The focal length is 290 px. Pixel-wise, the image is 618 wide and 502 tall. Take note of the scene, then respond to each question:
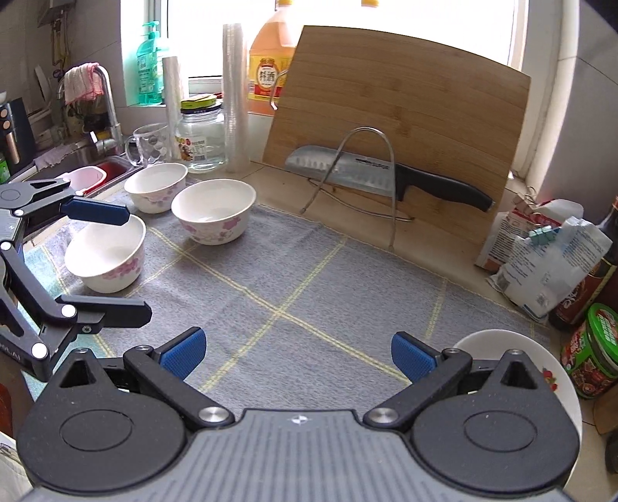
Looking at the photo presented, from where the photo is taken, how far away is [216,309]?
0.961 ft

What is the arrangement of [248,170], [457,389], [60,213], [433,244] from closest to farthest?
1. [457,389]
2. [60,213]
3. [433,244]
4. [248,170]

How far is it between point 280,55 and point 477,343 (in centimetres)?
53.2

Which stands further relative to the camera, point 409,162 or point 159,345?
point 409,162

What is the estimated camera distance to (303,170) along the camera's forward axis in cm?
41.5

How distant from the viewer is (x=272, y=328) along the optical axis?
0.923 feet

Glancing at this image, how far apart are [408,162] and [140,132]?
0.55 metres

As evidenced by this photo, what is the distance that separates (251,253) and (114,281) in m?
0.17

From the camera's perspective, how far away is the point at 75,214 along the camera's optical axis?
0.595 ft

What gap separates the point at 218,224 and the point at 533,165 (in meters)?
0.52

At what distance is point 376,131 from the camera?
318 mm

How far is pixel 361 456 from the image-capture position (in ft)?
0.14

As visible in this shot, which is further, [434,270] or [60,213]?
[434,270]

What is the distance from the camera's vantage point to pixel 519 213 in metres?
0.32

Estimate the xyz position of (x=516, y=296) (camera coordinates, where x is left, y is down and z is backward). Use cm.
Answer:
(-28.8, 4.2, -30.1)

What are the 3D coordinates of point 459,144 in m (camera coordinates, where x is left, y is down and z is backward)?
(-0.202, -0.153, -0.301)

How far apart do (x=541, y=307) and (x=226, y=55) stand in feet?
2.03

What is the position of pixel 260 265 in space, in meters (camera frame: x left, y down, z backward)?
(0.048, 0.000, -0.345)

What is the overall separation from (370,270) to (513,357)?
0.28 m

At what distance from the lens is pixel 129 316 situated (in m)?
0.15

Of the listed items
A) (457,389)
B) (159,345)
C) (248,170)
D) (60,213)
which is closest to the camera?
(457,389)

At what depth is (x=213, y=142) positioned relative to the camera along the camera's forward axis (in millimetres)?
511

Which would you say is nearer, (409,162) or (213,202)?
(409,162)
